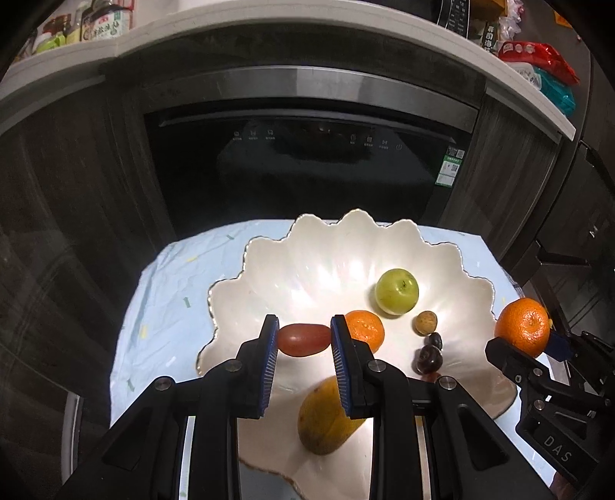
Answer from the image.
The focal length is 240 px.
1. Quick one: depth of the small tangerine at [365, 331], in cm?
19.2 cm from the camera.
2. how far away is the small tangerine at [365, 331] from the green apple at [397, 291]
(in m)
It comes to 0.054 m.
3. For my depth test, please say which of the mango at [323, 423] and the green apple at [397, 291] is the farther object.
The farther one is the green apple.
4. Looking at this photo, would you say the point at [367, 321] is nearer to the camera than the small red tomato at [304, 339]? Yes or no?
No
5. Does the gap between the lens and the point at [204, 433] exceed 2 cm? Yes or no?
Yes
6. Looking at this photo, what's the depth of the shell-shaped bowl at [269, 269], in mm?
That's 225 mm.
